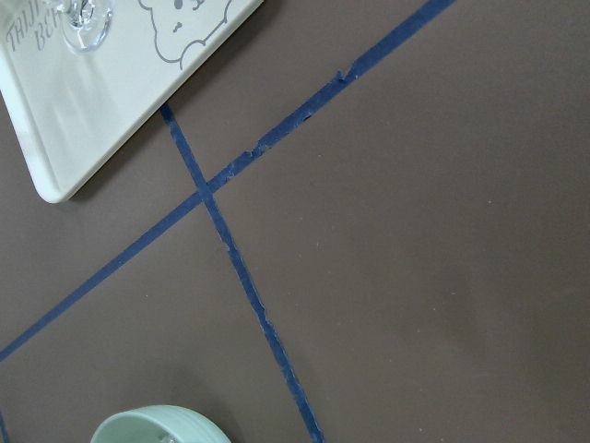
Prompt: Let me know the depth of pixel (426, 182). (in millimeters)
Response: Roughly 238 mm.

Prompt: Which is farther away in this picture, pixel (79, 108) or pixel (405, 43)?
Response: Pixel (79, 108).

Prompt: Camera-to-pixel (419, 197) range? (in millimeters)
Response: Roughly 240 mm.

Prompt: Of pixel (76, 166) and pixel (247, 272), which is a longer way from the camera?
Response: Pixel (76, 166).

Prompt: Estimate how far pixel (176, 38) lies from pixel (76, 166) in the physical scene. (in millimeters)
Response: Roughly 156 mm.

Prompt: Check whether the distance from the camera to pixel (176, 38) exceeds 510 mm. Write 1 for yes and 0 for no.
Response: 0

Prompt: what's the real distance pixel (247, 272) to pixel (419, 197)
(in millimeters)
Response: Roughly 131 mm.

